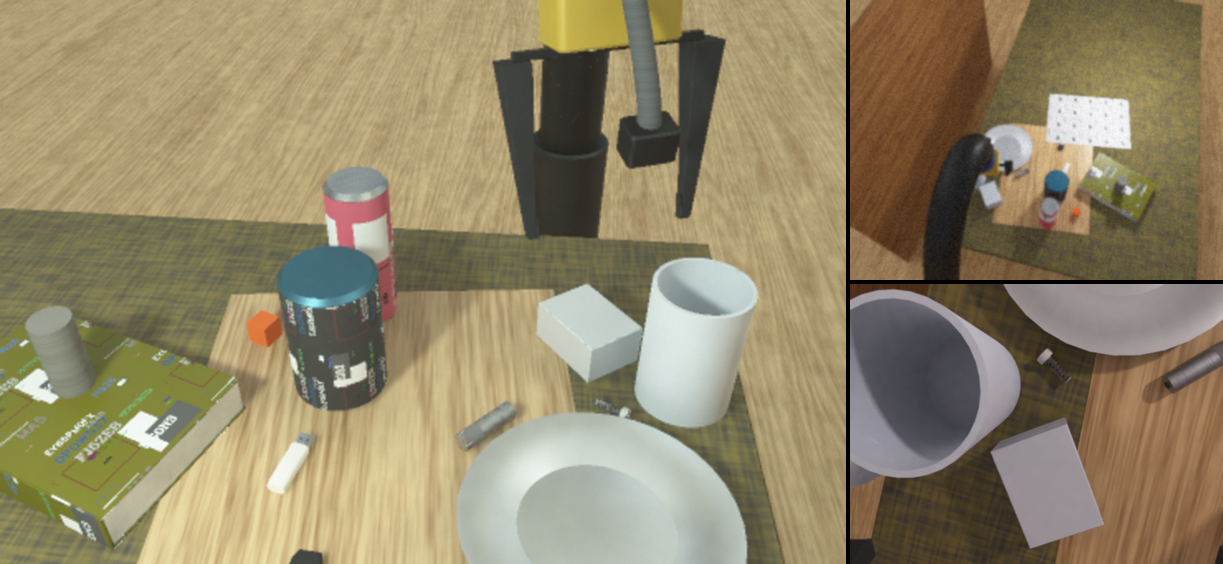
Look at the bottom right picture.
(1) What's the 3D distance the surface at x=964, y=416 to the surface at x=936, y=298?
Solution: 8.4 cm
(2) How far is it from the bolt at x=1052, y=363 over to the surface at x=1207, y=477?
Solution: 13.9 cm
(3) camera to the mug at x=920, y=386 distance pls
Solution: 20.1 cm
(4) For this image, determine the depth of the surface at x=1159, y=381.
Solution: 20.5 cm
